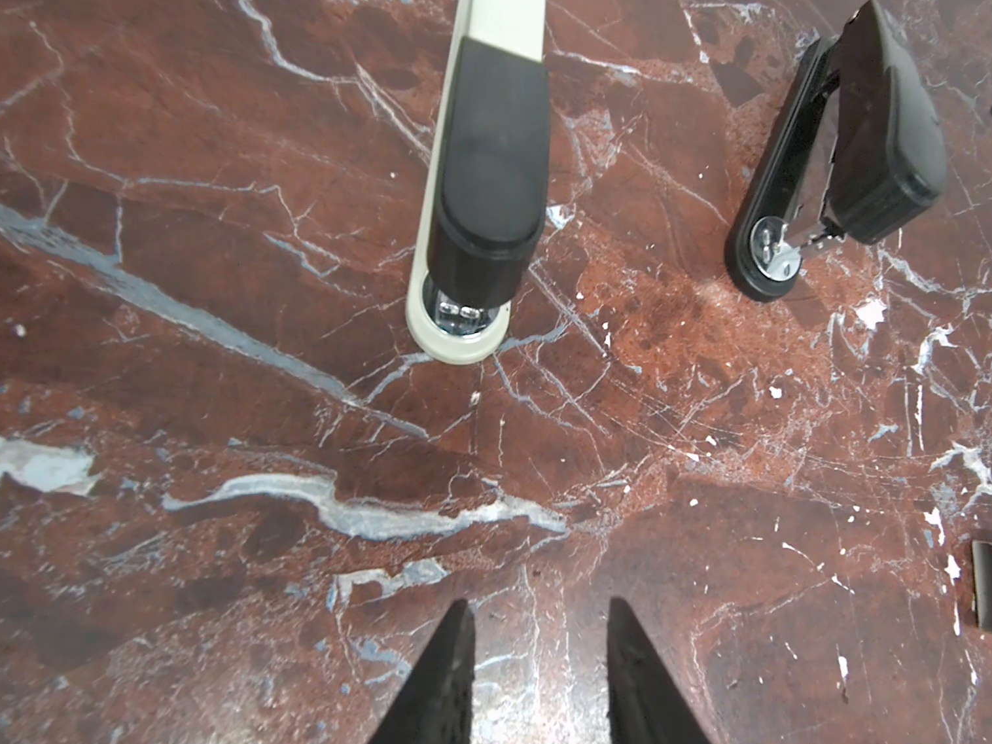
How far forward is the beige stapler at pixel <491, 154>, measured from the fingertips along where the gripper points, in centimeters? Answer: 5.5 centimeters in the pointing direction.
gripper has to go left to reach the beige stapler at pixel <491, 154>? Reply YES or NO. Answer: YES.
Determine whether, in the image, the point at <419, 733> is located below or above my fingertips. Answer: The point at <419, 733> appears below the fingertips in the image.
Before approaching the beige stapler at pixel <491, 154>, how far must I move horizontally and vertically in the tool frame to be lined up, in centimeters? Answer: Shift 1.0 centimeters left and 8.4 centimeters up.
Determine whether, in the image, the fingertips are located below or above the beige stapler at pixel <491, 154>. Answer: The fingertips appear below the beige stapler at pixel <491, 154> in the image.
